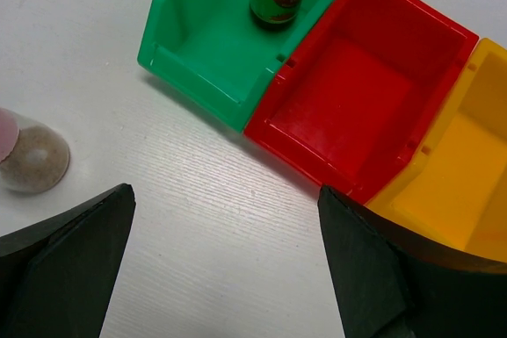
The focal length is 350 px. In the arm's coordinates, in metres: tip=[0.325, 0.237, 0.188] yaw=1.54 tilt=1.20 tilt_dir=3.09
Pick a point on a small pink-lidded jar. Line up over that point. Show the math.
Small pink-lidded jar: at (6, 146)
Going straight down, the gripper lands at: (225, 231)
Gap right in the picture ≈ -0.154 m
Gap up in the picture ≈ 0.047 m
Picture right, in the arm's axes = (cos(yaw), sin(yaw)) = (cos(1.54), sin(1.54)) = (0.031, 1.000)
Picture up, in the arm's axes = (-sin(yaw), cos(yaw)) = (-1.000, 0.031)
Move = gap right · picture right + gap up · picture up = -0.154 · (0.031, 1.000) + 0.047 · (-1.000, 0.031) = (-0.052, -0.153) m
New position = tip + move = (0.325, 0.237) + (-0.052, -0.153) = (0.273, 0.084) m
Length of the move = √((-0.052)² + (-0.153)²) = 0.162 m
Lined up before the move (within 0.02 m)? 0.162 ≥ 0.02, so no
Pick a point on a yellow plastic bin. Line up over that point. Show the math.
Yellow plastic bin: at (457, 193)
Going straight down, the gripper lands at: (225, 231)
Gap right in the picture ≈ 0.225 m
Gap up in the picture ≈ 0.037 m
Picture right, in the arm's axes = (cos(yaw), sin(yaw)) = (cos(1.54), sin(1.54)) = (0.031, 1.000)
Picture up, in the arm's axes = (-sin(yaw), cos(yaw)) = (-1.000, 0.031)
Move = gap right · picture right + gap up · picture up = 0.225 · (0.031, 1.000) + 0.037 · (-1.000, 0.031) = (-0.030, 0.226) m
New position = tip + move = (0.325, 0.237) + (-0.030, 0.226) = (0.295, 0.463) m
Length of the move = √((-0.030)² + 0.226²) = 0.228 m
Lined up before the move (within 0.02 m)? 0.228 ≥ 0.02, so no
